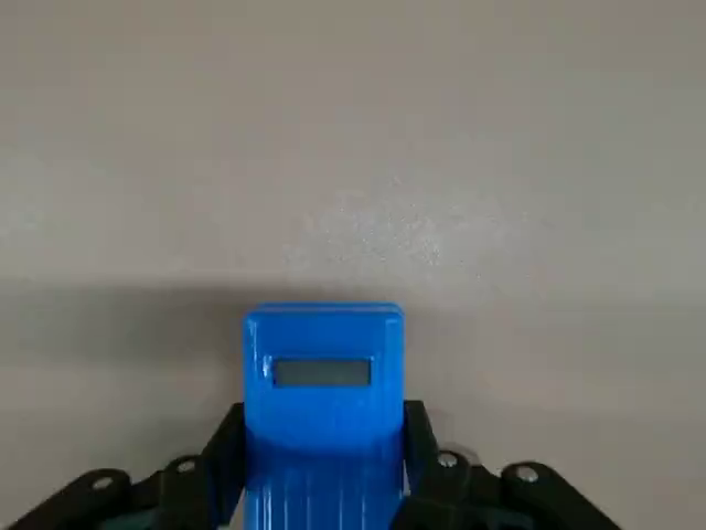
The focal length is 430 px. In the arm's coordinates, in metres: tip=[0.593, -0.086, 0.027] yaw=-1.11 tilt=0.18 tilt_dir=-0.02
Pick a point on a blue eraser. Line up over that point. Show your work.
Blue eraser: pixel (324, 388)
Going straight down, the gripper lands at: (331, 416)
Gap right in the image ≈ -0.002 m
Gap up in the image ≈ 0.017 m
Image right, in the arm's axes = (cos(yaw), sin(yaw)) = (cos(-1.11), sin(-1.11)) = (0.445, -0.896)
Image up, in the arm's axes = (-sin(yaw), cos(yaw)) = (0.896, 0.445)
Move = gap right × image right + gap up × image up = -0.002 × (0.445, -0.896) + 0.017 × (0.896, 0.445) = (0.014, 0.009) m
Target = tip + move = (0.593, -0.086) + (0.014, 0.009) = (0.607, -0.077) m
Distance to move = √(0.014² + 0.009²) = 0.017 m
Lined up before the move (within 0.02 m)? 0.017 < 0.02, so yes
